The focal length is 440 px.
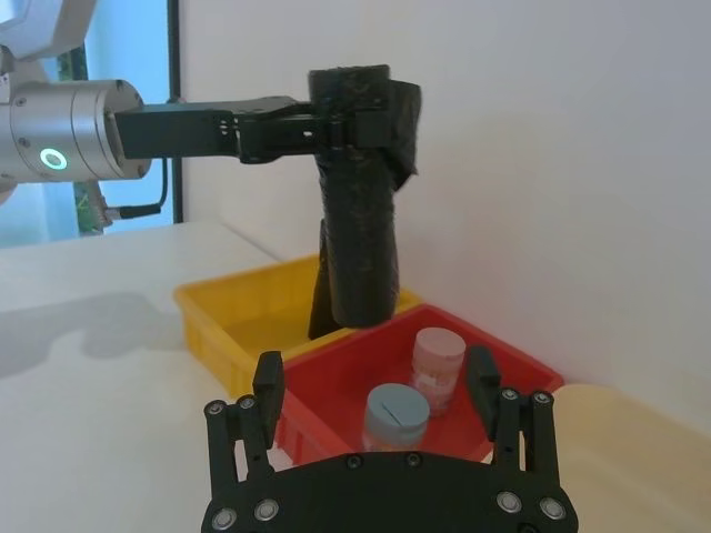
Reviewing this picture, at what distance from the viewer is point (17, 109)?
24.6 centimetres

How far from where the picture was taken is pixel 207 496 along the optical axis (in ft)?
1.130

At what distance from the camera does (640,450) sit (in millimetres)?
390

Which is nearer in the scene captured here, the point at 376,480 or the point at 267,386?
the point at 376,480

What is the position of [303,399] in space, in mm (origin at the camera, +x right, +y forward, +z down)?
(-51, 417, 127)

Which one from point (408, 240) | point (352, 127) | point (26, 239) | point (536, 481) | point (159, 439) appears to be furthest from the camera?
point (26, 239)

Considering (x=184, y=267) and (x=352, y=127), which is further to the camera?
(x=184, y=267)

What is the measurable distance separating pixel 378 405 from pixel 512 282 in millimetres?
214

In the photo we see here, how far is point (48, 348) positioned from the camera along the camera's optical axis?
474 millimetres

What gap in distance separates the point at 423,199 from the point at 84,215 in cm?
202.5

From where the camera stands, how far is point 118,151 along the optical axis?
252mm

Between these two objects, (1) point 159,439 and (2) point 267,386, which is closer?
(2) point 267,386

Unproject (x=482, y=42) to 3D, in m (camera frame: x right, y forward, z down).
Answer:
(0.125, 0.433, -0.223)

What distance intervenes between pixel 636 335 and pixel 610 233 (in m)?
0.095

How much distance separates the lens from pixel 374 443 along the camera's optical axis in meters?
0.334

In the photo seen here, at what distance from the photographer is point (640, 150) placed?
0.356 meters

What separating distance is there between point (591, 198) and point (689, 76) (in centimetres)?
11.2

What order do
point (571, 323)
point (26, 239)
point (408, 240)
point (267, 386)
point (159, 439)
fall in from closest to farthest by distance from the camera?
point (267, 386), point (159, 439), point (571, 323), point (408, 240), point (26, 239)

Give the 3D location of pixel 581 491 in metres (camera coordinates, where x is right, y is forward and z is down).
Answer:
(0.199, 0.383, 0.200)

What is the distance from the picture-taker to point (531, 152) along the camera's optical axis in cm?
42.1

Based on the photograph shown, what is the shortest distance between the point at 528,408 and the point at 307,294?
486 millimetres

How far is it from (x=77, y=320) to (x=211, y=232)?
30.8 cm

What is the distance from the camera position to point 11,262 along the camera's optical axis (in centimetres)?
62.2
